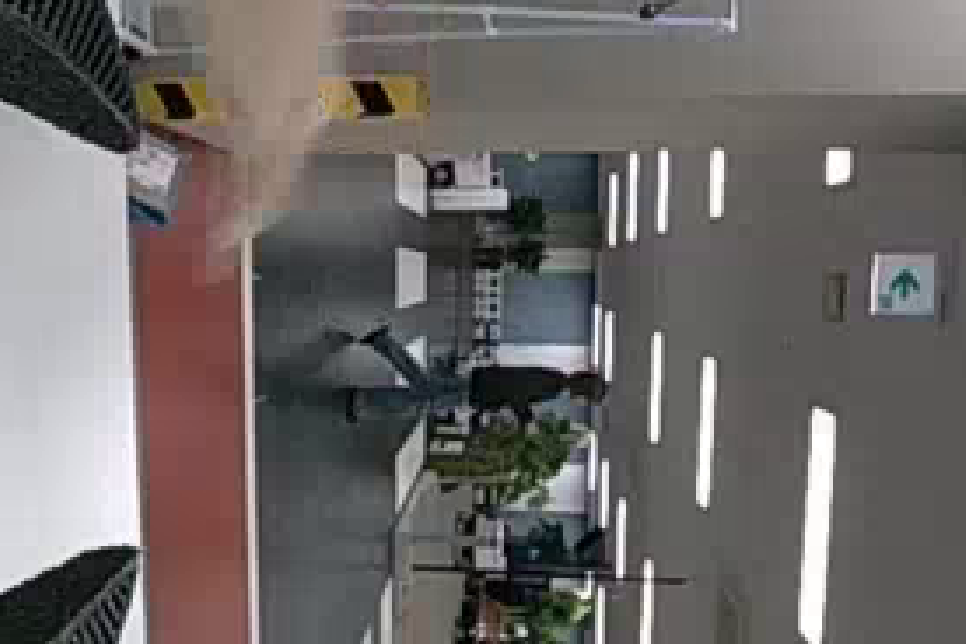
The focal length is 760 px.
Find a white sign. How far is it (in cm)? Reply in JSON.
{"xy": [904, 271], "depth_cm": 279.5}
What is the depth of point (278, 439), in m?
3.544
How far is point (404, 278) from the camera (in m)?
6.989
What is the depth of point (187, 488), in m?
2.585
